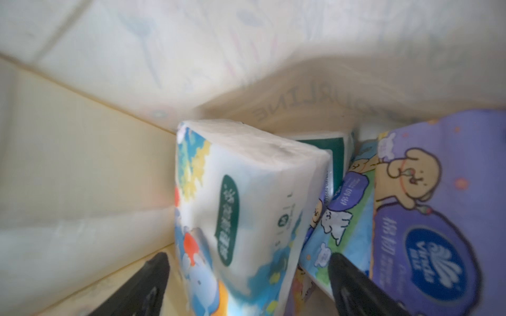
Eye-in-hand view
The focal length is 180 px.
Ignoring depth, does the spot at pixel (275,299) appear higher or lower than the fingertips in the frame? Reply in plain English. In the frame, the spot at pixel (275,299) appears lower than the fingertips.
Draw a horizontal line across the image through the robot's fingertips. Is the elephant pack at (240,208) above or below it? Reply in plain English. In the image, the elephant pack at (240,208) is above the robot's fingertips.
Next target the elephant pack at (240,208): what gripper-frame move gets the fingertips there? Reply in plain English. For the jaws to reach the elephant pack at (240,208), they need to travel 3 millimetres to the left, 35 millimetres up and 1 millimetre back.
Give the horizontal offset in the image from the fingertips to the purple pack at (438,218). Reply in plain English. Centering the tool tip on the purple pack at (438,218) calls for a sideways translation of 85 millimetres to the right.
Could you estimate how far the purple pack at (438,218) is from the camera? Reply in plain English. The image puts the purple pack at (438,218) at a depth of 79 millimetres.
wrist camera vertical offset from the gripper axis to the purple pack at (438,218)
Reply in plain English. The end-effector-frame vertical offset from the gripper line to the purple pack at (438,218) comes out to 30 millimetres up.
